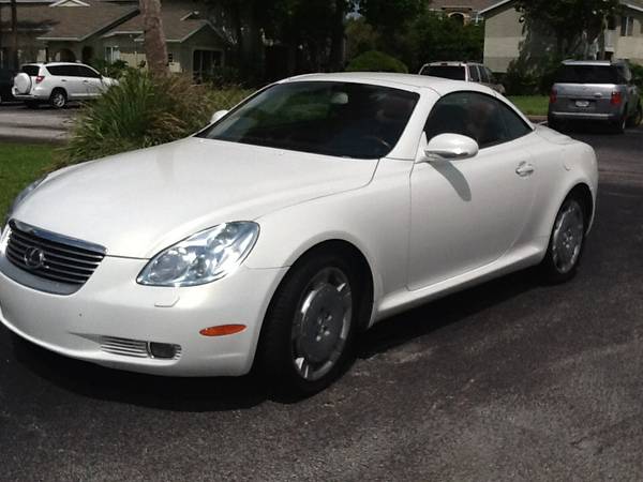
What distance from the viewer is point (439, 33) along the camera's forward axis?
59.8m

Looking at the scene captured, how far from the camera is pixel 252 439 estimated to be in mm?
3816

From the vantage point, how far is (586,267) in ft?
22.9

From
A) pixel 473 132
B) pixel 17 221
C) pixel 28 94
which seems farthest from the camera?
pixel 28 94

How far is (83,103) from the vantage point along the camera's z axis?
35.7ft

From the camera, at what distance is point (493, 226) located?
5.39 meters

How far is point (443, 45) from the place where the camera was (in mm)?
59750

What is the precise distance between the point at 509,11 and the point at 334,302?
2064 inches

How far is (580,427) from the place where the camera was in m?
4.00

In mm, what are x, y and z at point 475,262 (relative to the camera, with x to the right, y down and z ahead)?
(929, 133, 5336)

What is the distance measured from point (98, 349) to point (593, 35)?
4915 centimetres

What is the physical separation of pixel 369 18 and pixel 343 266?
140ft

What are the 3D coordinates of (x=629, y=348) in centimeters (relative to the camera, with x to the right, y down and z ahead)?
(178, 62, 511)

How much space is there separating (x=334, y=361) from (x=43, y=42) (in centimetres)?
4559

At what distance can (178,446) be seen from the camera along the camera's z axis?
374 centimetres

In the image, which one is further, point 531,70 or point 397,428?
point 531,70

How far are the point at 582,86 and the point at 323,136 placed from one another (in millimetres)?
17275

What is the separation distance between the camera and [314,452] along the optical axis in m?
3.71

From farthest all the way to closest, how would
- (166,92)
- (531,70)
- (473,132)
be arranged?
(531,70) → (166,92) → (473,132)

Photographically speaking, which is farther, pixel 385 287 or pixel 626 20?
pixel 626 20

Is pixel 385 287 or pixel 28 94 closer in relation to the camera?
pixel 385 287

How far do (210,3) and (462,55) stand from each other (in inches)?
813

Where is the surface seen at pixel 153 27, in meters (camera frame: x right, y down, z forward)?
(-2.56, -3.27, 13.50)
